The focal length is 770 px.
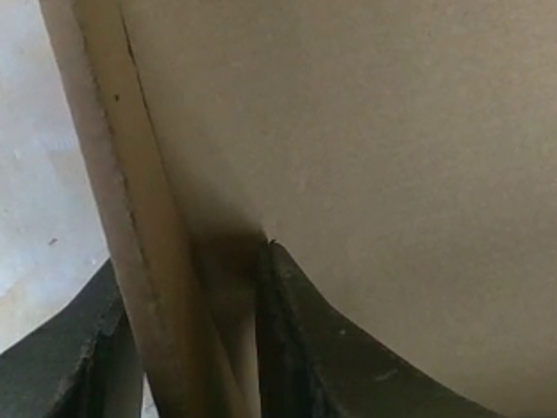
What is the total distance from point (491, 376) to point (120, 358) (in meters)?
0.095

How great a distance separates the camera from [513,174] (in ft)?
0.507

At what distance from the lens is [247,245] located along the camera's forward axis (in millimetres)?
152

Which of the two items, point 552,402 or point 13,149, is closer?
point 13,149

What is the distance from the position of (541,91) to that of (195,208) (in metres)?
0.069

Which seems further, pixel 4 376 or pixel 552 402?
pixel 552 402

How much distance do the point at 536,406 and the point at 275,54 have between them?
0.094 meters

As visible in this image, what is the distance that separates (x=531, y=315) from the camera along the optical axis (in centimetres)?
16.5

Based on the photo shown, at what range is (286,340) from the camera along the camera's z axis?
9.7 centimetres

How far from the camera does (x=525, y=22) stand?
0.479 feet

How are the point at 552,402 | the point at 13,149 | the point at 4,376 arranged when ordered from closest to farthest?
1. the point at 4,376
2. the point at 13,149
3. the point at 552,402

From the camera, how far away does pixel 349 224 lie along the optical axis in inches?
6.04

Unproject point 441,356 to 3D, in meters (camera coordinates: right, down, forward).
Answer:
(0.033, 0.030, 0.165)

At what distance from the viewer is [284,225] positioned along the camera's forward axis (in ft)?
0.498

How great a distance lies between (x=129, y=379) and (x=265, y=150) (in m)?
0.055

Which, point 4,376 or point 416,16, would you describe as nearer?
point 4,376

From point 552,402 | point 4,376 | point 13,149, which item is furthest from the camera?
point 552,402

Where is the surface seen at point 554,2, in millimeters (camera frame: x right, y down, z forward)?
(50, -38, 145)

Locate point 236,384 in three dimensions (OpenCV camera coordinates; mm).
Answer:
(-9, 35, 158)

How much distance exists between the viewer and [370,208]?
15.3cm

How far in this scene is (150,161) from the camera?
13.2 centimetres
